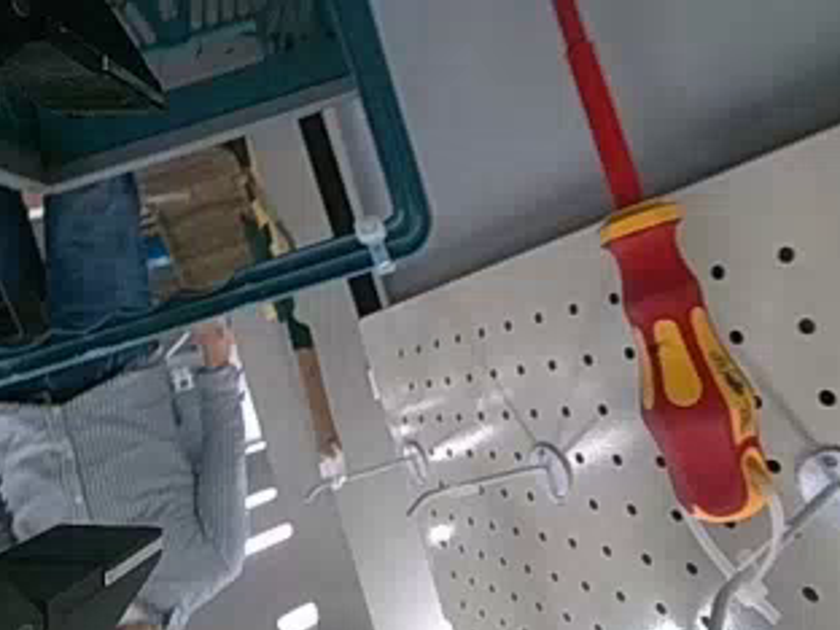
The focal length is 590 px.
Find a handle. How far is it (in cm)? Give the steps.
Position in the image: (698, 399)
Opposite edges: (622, 214), (742, 517)
Span in the image = √((742 - 622)² + (517 - 214)²) = 326 px
Actual span ≈ 9.5 cm
Distance from the camera = focal length · actual span / span in the image = 590 · 9.5 / 326 = 17.2 cm
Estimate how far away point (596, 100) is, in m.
0.182
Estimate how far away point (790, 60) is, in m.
0.232
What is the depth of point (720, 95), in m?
0.258
